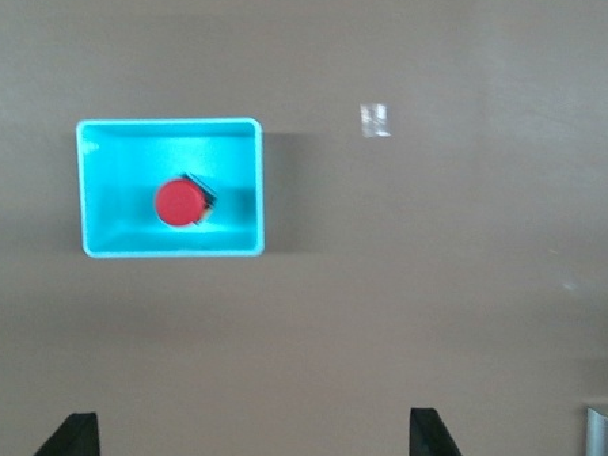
1. depth of the cyan bin at pixel (170, 128)
Answer in cm. Roughly is fine. Answer in JSON.
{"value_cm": 44}
